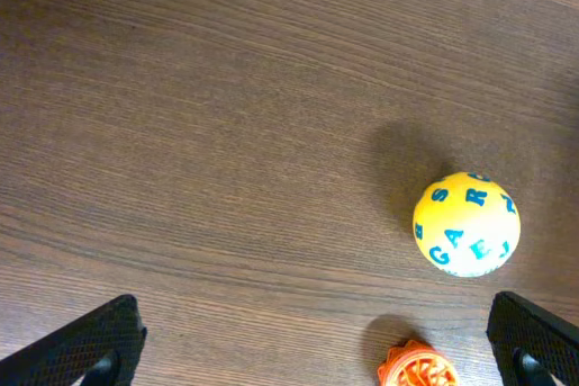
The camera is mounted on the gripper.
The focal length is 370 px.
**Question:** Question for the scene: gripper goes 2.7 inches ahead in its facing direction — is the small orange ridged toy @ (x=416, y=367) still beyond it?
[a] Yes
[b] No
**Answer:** [a]

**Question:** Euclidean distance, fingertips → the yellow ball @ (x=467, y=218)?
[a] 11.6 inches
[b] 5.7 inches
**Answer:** [b]

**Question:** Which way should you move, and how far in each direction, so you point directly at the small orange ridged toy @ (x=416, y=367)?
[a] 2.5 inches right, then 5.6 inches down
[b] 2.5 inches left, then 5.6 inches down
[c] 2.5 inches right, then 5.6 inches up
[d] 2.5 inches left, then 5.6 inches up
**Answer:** [a]

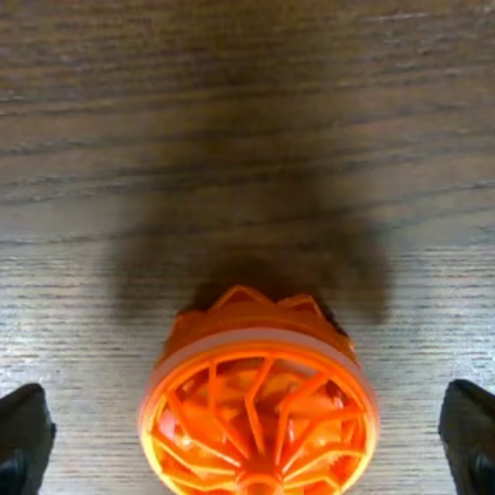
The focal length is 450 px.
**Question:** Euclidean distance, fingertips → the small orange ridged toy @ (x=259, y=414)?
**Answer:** 0.3 inches

